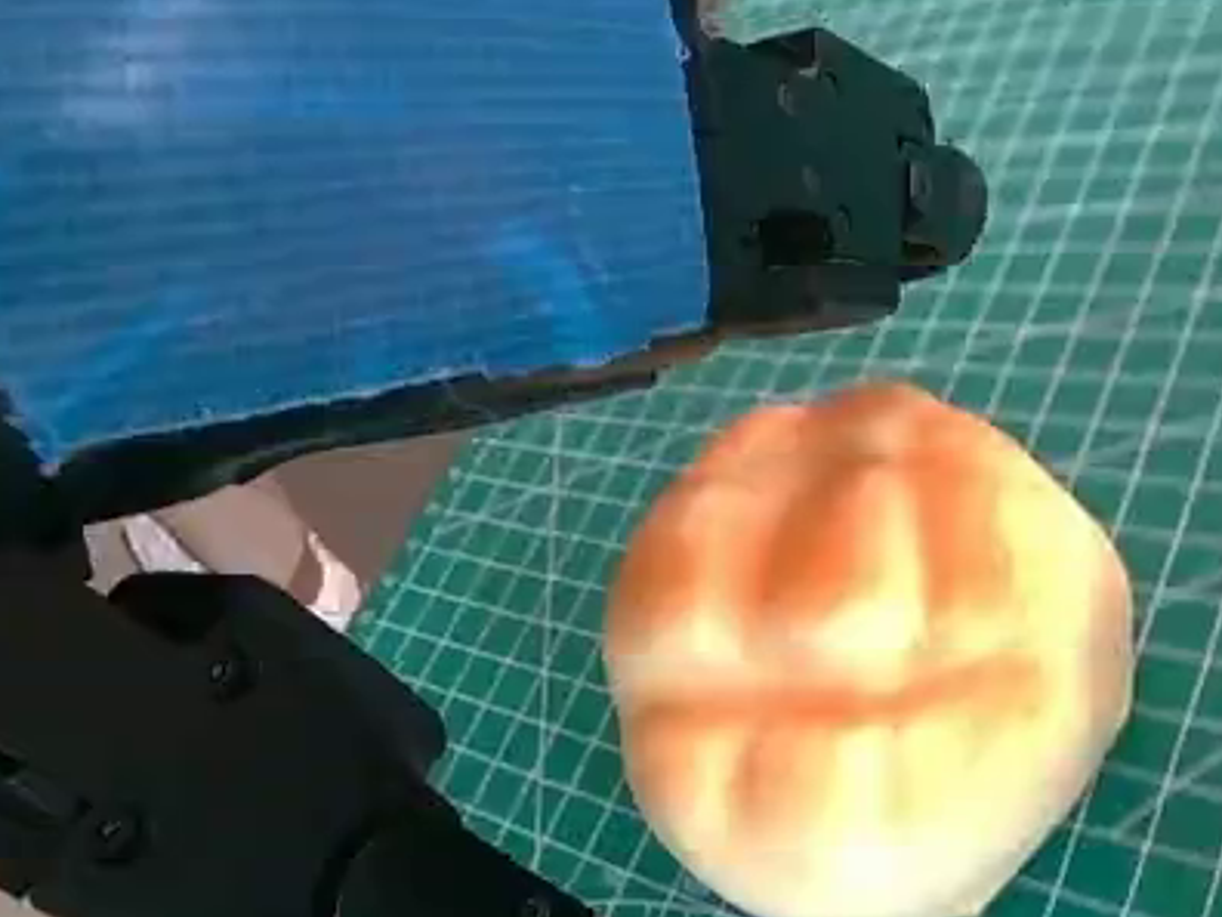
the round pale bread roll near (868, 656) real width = 3 inches
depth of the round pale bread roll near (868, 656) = 6 inches
